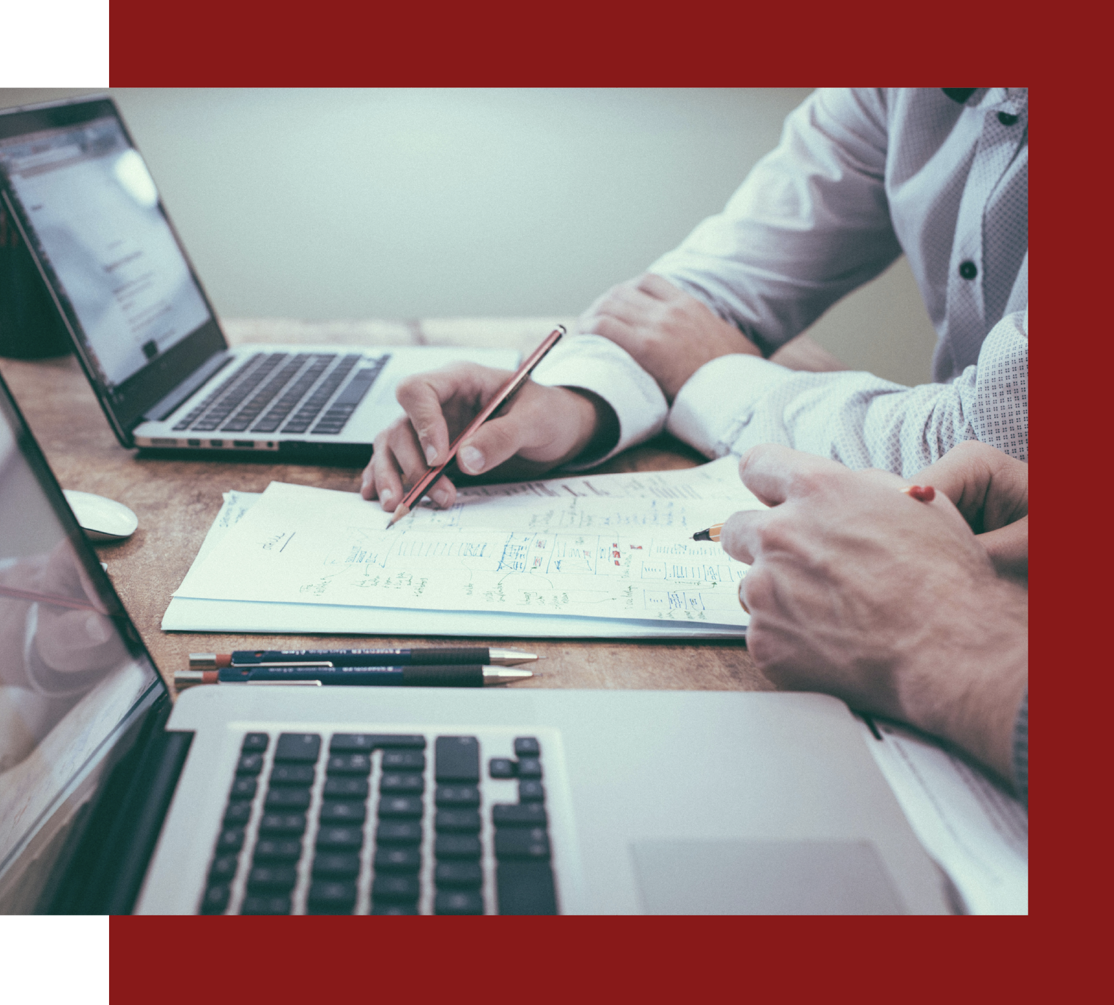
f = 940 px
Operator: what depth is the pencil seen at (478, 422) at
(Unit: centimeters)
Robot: approx. 50.8 centimetres
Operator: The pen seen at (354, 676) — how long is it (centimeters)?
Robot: approx. 14.0 centimetres
